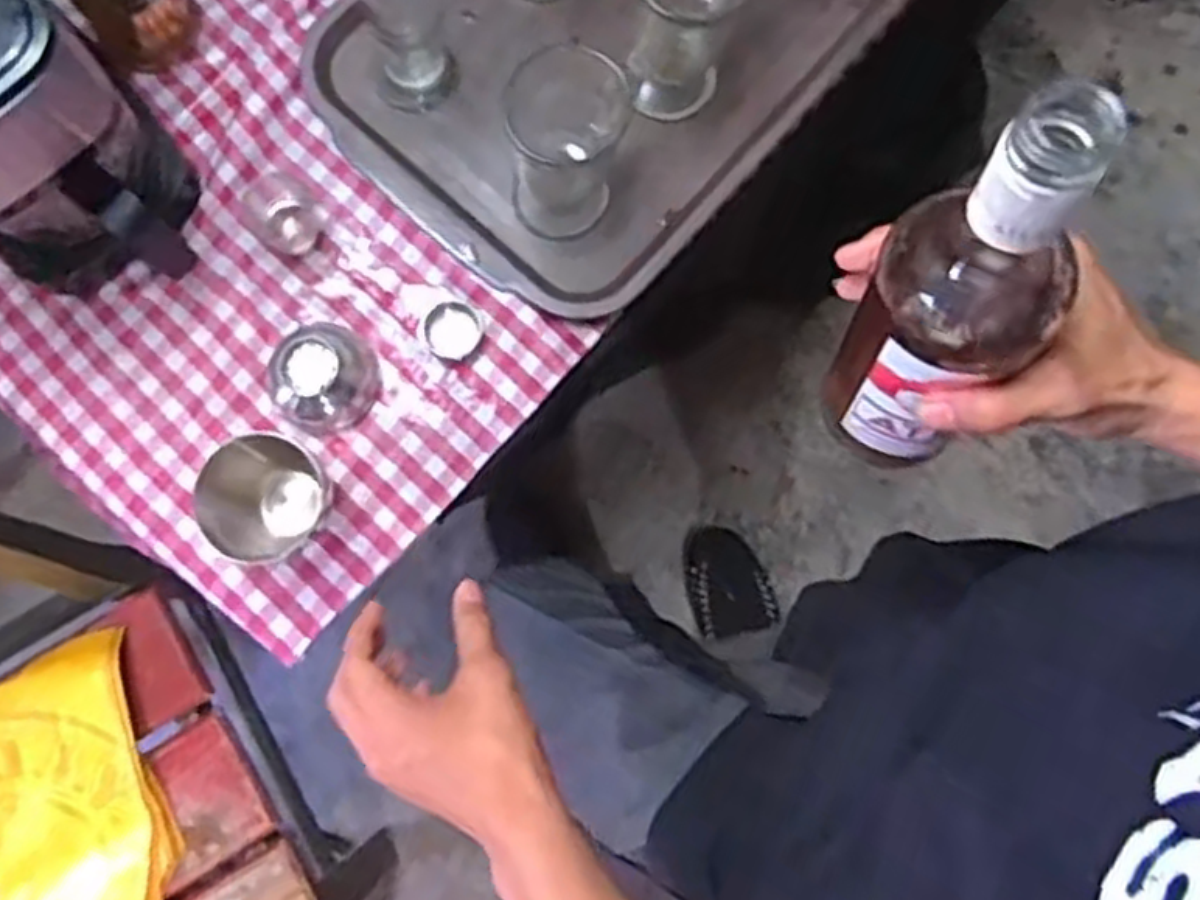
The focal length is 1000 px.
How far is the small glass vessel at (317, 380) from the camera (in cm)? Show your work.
Edge pixels: (267, 380), (381, 380)
Physical span ≈ 7.7 cm
Span in the image = 381 − 267 = 114 px
Distance = focal length × physical span ÷ span in the image = 1000 × 7.7 ÷ 114 = 67.5 cm
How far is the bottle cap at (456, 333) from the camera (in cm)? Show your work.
Edge pixels: (419, 332), (486, 332)
Physical span ≈ 4.6 cm
Span in the image = 486 − 419 = 67 px
Distance = focal length × physical span ÷ span in the image = 1000 × 4.6 ÷ 67 = 68.7 cm
